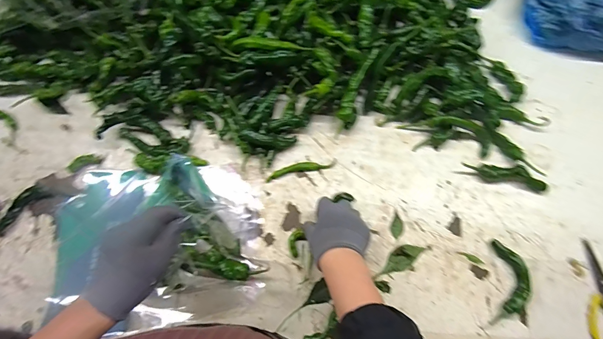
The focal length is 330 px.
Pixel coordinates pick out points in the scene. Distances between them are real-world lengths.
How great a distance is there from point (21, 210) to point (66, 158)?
0.368 feet

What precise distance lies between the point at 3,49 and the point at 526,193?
1.03 m

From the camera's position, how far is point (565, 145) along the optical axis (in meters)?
0.60

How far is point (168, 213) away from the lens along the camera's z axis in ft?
1.22

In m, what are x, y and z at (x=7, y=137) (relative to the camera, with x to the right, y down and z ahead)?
(-0.557, -0.060, 0.625)

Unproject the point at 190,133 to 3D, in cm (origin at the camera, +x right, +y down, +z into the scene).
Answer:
(-20.4, -6.6, 60.5)

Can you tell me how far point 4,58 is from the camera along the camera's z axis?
676mm

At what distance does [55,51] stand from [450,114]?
0.77 m

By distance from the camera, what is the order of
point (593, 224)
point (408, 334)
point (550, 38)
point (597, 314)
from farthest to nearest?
point (550, 38)
point (593, 224)
point (597, 314)
point (408, 334)

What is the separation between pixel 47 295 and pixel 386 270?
1.795 feet

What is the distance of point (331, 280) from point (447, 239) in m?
0.23

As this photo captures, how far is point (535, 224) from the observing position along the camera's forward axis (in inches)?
21.10

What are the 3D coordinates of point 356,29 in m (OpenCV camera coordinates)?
(0.102, -0.261, 0.614)

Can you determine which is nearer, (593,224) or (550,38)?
(593,224)

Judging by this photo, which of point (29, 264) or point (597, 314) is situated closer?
point (597, 314)

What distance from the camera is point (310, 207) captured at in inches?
21.86

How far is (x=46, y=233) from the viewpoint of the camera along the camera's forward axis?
561 millimetres

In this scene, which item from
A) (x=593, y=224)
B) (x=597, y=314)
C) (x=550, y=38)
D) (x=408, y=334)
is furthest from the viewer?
(x=550, y=38)

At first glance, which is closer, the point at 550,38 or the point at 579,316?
the point at 579,316

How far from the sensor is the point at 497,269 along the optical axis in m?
0.51

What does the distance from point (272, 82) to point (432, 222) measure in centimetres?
37.2

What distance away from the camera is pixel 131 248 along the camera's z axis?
0.33 m

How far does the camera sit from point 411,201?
0.56 m
